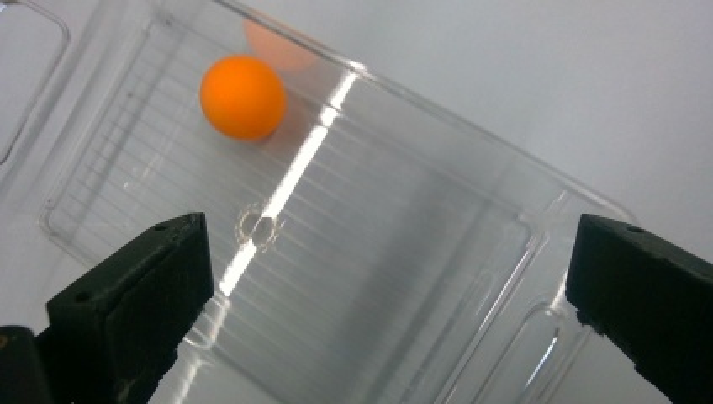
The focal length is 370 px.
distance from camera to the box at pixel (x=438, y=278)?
It's about 18.7cm away.

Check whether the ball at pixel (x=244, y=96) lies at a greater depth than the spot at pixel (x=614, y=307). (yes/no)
Yes

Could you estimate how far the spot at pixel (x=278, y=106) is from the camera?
About 17.6cm from the camera.

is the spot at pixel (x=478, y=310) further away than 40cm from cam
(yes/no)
No

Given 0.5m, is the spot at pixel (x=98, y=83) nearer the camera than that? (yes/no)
Yes

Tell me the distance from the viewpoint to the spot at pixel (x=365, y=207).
Roughly 19.5cm from the viewpoint.

